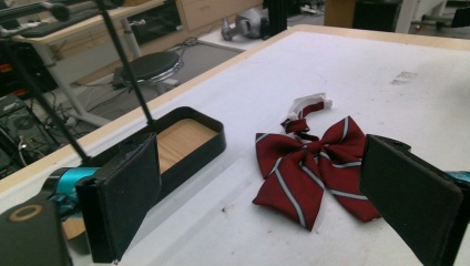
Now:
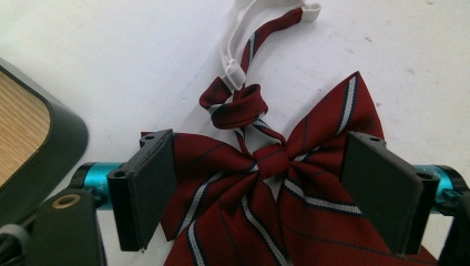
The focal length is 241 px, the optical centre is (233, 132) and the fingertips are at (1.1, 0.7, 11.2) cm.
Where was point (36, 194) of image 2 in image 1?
[207, 157]
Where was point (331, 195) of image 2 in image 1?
[344, 159]
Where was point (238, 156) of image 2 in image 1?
[296, 142]
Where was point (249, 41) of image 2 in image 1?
[301, 111]
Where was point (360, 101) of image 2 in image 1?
[351, 125]
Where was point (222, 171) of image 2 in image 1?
[290, 149]
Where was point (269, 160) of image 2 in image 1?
[311, 144]
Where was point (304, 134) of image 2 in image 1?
[327, 136]
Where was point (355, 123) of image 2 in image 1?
[351, 134]
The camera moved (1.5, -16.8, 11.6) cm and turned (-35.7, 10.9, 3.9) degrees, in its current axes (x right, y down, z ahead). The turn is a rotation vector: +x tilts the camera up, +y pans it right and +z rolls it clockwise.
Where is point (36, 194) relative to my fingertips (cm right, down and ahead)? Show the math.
Same point in image 1: (207, 157)
Lens distortion: small
Corrected for the turn = (207, 157) rotated by (35.7, -10.9, -3.9) degrees = (146, -5)
Shift in y = -5 − 194 = -199 px
Pixels from centre = -5 − 132 = -137 px
Depth = (focal length × move down − pixels from centre × move ahead) / shift = (241 × (-16.8) − (-137) × 11.6) / (-199) = (-4048.8 − (-1589.2)) / (-199) = -2459.6 / (-199) = 12.4 cm
Right of the camera ≈ -10.3 cm
Down from the camera ≈ 3.3 cm
From the fingertips = (right, down, depth) − fingertips = (-10.3, 3.3, 12.4) − (1.1, 0.7, 11.2) = (-11.4, 2.6, 1.2) cm
If I closed now, would that point be between the fingertips? no
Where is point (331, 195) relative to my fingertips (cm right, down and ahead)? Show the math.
Same point in image 1: (344, 159)
Lens distortion: small
Corrected for the turn = (344, 159) rotated by (35.7, -10.9, -3.9) degrees = (299, -7)
Shift in y = -7 − 195 = -202 px
Pixels from centre = -7 − 132 = -139 px
Depth = (focal length × move down − pixels from centre × move ahead) / shift = (241 × (-16.8) − (-139) × 11.6) / (-202) = (-4048.8 − (-1612.4)) / (-202) = -2436.4 / (-202) = 12.1 cm
Right of the camera = (x − centre x) × depth / focal length = (331 − 233) × 12.1 / 241 = 4.9 cm
Down from the camera = (y − centre y) × depth / focal length = (195 − 132) × 12.1 / 241 = 3.2 cm
From the fingertips = (right, down, depth) − fingertips = (4.9, 3.2, 12.1) − (1.1, 0.7, 11.2) = (3.8, 2.5, 0.9) cm
If I closed now, would that point be between the fingertips? no
